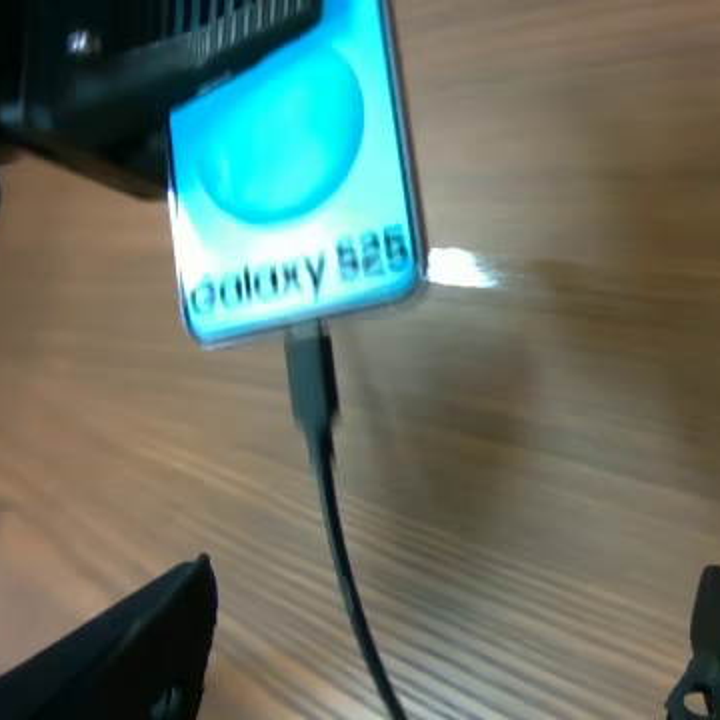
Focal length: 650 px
1. Does the direction the gripper faces take it within 0.02 metres of the phone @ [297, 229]?
1. No
2. Yes
1
2. How far in the gripper's pointing direction does the phone lie beyond the fingertips?
1. 0.089 metres
2. 0.019 metres
3. 0.041 metres
4. 0.009 metres
1
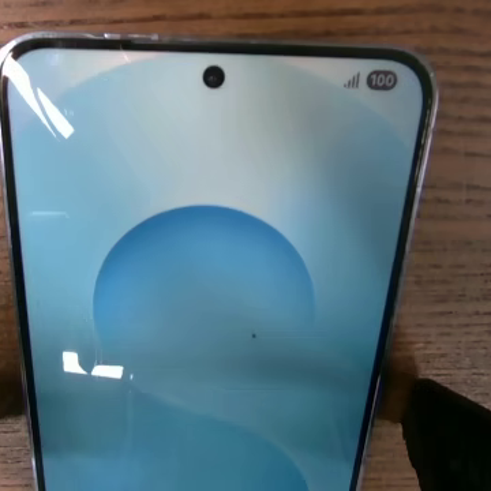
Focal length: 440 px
3. How far in the gripper's pointing direction does the phone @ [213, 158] lie beyond the fingertips? (in m)
0.008 metres.
